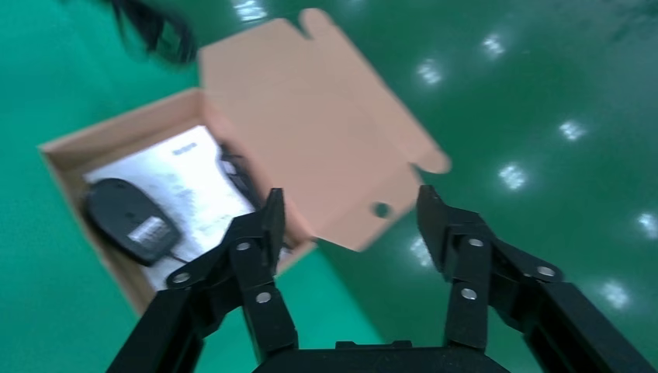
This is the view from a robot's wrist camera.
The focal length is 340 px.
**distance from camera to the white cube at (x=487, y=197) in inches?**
I can't find the white cube in this picture.

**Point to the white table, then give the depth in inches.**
I can't answer that: there isn't a white table in the photo.

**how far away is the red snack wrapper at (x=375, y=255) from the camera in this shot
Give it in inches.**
I don't see any red snack wrapper in this image.

**Is the lid at (x=309, y=131) less than 40 inches away from where the picture was taken?**
Yes.

